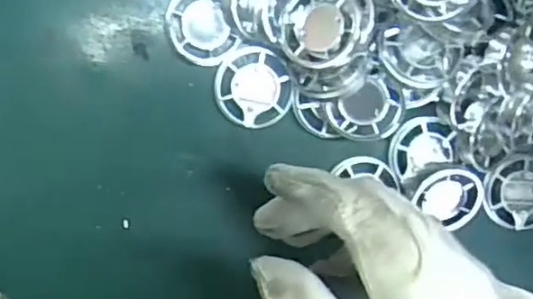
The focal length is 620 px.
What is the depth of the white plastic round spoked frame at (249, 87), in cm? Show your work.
Opposite edges: (254, 46), (254, 129)
True span ~ 4.1 cm
Apparent span = 129 - 46 = 83 px
Distance from the camera = focal length * true span / apparent span = 620 * 4.1 / 83 = 30.6 cm
